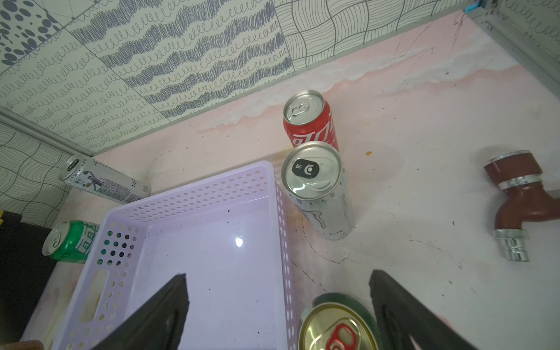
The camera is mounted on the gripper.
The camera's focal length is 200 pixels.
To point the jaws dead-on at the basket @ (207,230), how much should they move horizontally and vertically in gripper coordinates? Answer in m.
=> 0.131 left, 0.163 down
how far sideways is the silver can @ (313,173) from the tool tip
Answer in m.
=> 0.030 right
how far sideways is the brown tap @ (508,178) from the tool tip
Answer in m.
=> 0.248 right
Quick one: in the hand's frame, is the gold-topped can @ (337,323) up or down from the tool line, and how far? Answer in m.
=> 0.067 down
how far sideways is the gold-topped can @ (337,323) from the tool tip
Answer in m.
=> 0.042 right
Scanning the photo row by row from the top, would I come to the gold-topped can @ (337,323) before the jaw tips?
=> no
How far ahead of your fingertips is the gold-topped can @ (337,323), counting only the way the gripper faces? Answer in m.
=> 0.018
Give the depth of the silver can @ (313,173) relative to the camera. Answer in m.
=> 0.168
